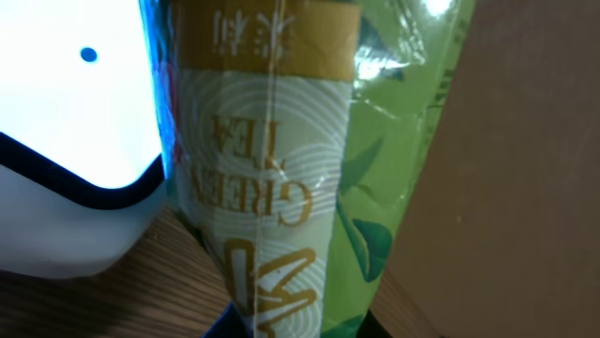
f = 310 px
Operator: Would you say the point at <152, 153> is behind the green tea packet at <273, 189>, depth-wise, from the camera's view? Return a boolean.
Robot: True
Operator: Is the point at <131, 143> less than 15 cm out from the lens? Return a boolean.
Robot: True
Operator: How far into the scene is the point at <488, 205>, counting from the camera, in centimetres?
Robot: Roughly 30.3 cm.
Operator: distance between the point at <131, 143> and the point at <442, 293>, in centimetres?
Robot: Roughly 50.0 cm.
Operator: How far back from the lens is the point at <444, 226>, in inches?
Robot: Roughly 13.8 in.
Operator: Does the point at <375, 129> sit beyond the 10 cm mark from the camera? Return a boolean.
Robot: False
